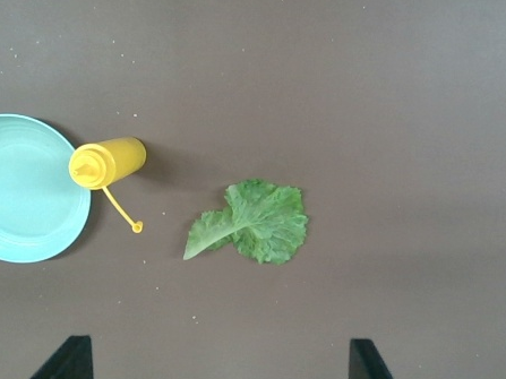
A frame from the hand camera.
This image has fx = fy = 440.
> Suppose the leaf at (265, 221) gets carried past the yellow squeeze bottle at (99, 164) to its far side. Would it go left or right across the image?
left
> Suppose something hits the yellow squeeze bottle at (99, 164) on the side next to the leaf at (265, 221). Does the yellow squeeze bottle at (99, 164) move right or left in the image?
left
